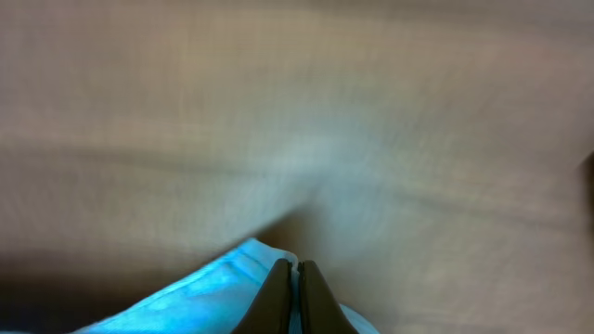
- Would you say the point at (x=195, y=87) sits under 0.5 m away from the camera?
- yes
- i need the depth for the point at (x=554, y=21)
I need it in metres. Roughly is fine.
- 0.26 m
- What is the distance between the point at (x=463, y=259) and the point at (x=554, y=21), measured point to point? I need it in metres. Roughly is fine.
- 0.22 m
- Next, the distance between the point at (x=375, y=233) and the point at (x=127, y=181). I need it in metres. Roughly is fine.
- 0.21 m
